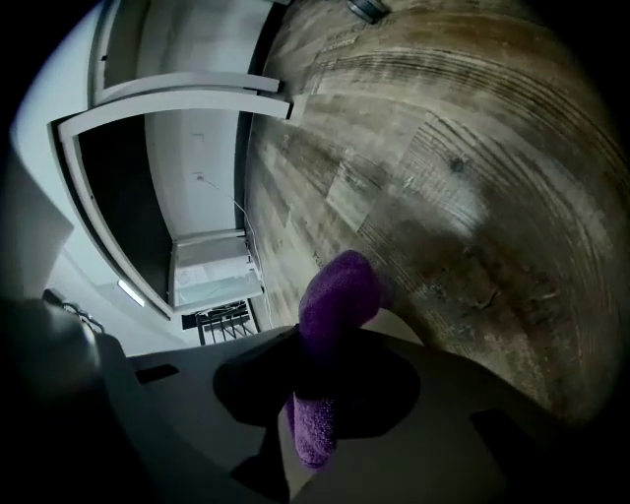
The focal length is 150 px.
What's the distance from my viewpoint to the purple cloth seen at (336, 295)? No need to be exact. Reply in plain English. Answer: Measured from the camera, the purple cloth seen at (336, 295) is 10 centimeters away.
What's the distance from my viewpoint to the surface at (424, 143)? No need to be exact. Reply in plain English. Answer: Measured from the camera, the surface at (424, 143) is 12 centimeters away.
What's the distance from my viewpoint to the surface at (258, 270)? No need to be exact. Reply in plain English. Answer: Measured from the camera, the surface at (258, 270) is 100 centimeters away.
